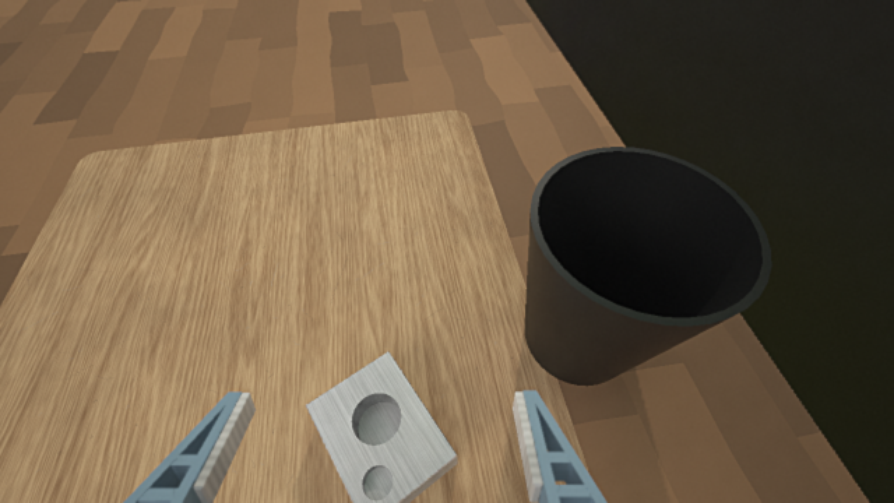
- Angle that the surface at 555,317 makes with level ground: 83°
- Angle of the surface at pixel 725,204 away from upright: 8°
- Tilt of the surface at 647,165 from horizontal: 83°
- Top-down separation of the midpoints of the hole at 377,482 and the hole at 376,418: 3cm
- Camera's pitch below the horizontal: 54°
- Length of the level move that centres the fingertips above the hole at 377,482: 2cm
